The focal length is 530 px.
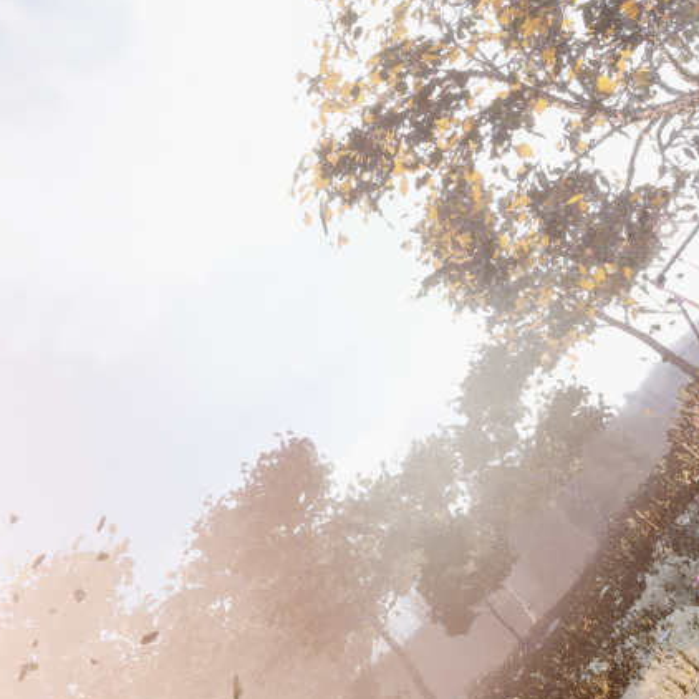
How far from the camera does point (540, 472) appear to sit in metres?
50.3

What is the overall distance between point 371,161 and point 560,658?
22.2 meters

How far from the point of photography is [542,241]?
34.5 m

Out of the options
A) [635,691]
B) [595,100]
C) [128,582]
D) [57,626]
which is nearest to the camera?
[635,691]

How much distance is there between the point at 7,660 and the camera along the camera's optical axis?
149ft

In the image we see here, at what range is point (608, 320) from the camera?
5294cm

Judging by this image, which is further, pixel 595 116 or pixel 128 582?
pixel 128 582

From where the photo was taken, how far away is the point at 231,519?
75859mm

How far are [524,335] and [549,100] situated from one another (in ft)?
88.1

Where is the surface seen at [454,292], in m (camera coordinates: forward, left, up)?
(58.66, -11.37, 6.74)

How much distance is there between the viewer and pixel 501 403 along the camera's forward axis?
2243 inches

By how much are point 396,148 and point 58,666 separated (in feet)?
189

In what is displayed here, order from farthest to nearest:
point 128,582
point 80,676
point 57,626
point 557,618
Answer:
point 128,582, point 57,626, point 80,676, point 557,618

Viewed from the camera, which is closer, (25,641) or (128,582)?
(25,641)

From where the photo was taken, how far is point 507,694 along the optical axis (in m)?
25.6

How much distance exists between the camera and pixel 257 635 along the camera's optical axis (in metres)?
60.0

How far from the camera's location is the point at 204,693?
50.9 meters

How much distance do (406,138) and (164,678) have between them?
51410mm

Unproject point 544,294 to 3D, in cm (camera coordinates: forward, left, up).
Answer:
(5051, -1804, 562)

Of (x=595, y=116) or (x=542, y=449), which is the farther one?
(x=542, y=449)

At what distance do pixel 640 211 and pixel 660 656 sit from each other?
3248 cm

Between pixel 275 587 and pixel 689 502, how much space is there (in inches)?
1699

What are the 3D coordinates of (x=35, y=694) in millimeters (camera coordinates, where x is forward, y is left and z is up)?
(44662, 25235, -27076)
